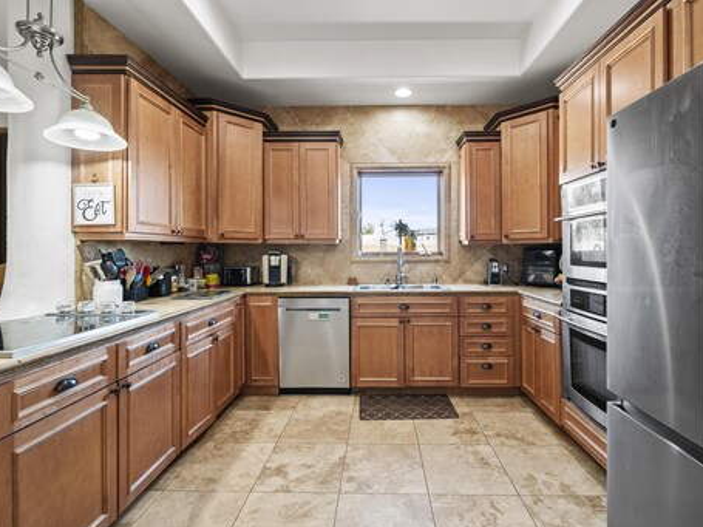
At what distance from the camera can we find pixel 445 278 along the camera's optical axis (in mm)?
3799

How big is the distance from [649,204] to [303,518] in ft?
6.30

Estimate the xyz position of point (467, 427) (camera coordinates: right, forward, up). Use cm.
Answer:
(84, 258, -116)

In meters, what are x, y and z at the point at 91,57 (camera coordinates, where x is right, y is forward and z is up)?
(-1.51, 2.22, 1.21)

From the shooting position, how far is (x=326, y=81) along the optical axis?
10.9ft

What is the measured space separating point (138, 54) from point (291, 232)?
1.80 m

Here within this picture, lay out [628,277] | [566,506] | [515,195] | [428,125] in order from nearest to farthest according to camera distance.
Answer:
[628,277]
[566,506]
[515,195]
[428,125]

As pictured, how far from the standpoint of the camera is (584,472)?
202 cm

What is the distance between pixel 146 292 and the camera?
2670 millimetres

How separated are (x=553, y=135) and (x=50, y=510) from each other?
370cm

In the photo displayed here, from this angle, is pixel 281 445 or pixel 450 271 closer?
pixel 281 445

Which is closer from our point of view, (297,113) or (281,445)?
(281,445)

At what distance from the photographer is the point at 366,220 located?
154 inches

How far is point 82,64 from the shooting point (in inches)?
88.3

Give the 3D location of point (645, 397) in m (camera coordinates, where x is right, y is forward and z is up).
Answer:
(0.97, 1.16, -0.44)

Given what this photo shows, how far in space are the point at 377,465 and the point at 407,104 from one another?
10.8 feet

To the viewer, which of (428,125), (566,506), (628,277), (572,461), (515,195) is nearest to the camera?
(628,277)

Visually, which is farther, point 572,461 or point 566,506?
point 572,461

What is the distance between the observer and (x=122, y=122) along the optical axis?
2.27 m

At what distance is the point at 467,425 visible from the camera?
2.60 meters

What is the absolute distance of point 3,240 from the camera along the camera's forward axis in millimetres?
3615

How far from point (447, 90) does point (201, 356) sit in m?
3.11

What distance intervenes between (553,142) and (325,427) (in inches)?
114
